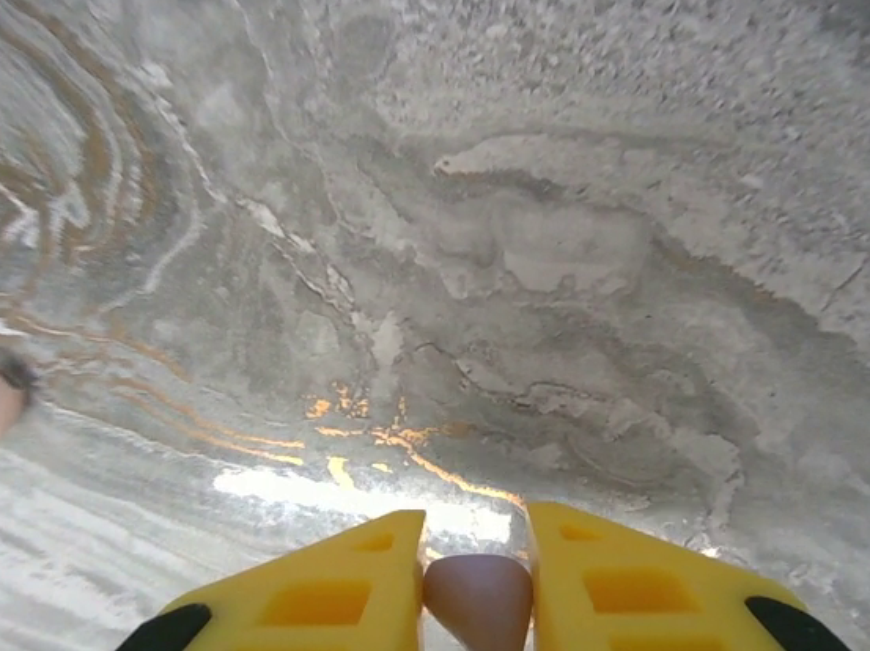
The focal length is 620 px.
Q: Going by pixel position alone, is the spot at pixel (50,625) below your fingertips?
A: Yes.
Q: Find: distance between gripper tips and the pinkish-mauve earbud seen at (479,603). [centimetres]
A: ~1.1 cm.
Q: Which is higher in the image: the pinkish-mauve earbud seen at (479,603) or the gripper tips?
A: The gripper tips.
